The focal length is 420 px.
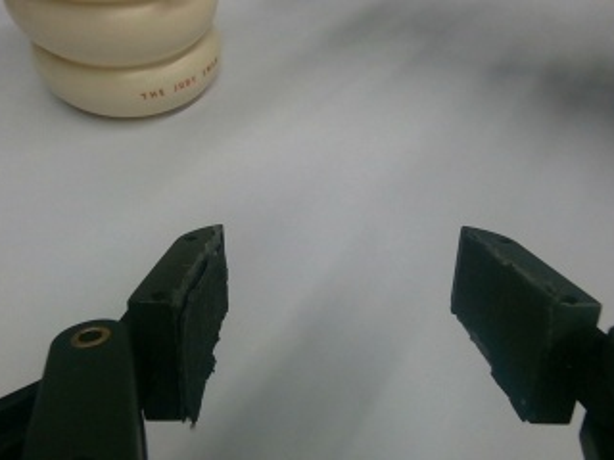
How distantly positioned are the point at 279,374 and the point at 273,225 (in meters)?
0.073

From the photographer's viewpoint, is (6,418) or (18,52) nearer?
(6,418)

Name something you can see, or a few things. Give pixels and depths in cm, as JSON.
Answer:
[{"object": "holder", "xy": [123, 52], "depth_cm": 19.8}]

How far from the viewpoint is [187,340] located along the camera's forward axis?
0.072 m

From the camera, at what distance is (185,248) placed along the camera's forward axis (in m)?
0.088

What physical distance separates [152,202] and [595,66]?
1.158 ft

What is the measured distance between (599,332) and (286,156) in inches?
7.32

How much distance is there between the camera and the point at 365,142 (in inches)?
9.83

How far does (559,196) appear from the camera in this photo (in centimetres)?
24.5

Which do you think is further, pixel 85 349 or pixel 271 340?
pixel 271 340

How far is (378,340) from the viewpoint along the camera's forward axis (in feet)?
0.596

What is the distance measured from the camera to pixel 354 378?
0.561 ft

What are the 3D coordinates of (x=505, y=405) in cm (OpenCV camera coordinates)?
(8.3, 7.3, 17.3)

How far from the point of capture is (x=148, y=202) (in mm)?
206

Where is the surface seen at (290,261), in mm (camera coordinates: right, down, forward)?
(-8, 15, 198)

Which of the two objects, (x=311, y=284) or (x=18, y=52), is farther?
(x=18, y=52)

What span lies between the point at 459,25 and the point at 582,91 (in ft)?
0.352

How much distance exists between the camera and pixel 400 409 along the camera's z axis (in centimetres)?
16.6
